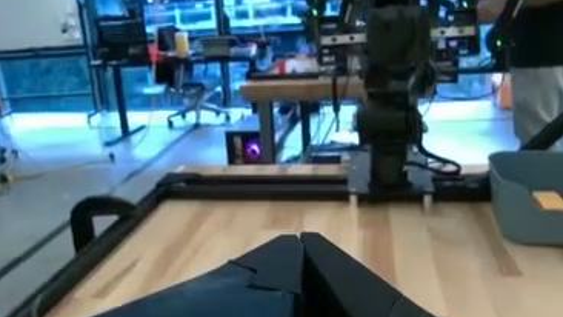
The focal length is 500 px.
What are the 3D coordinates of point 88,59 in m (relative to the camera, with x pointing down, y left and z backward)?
(-1.009, 1.968, -4.972)

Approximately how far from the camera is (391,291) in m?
0.077

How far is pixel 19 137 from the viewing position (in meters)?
5.075

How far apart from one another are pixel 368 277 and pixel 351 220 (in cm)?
63.9

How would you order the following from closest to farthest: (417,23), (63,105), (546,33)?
(417,23)
(546,33)
(63,105)

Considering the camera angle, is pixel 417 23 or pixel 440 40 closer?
pixel 417 23

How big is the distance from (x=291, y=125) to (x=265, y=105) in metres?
1.153

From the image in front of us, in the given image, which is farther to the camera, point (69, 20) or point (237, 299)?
point (69, 20)

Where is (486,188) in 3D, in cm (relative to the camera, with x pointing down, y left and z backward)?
(4.5, -30.2, -75.5)

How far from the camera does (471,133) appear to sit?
4.238 meters

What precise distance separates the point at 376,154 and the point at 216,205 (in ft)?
0.860

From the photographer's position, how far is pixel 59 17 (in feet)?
15.760

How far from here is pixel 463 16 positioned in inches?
23.55

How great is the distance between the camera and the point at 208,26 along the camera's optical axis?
486.4cm

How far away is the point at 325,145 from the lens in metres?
3.433

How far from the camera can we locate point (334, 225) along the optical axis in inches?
27.45

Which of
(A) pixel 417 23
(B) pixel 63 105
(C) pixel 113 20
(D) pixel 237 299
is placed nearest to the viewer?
(D) pixel 237 299

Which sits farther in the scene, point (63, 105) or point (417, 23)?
point (63, 105)

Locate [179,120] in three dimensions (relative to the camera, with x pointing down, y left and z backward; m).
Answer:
(-0.398, 1.093, -5.257)

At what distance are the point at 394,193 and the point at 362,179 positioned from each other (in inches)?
2.44

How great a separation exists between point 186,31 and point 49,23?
1383mm

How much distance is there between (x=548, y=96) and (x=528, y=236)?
1793 mm

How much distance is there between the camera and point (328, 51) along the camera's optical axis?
61.5 centimetres
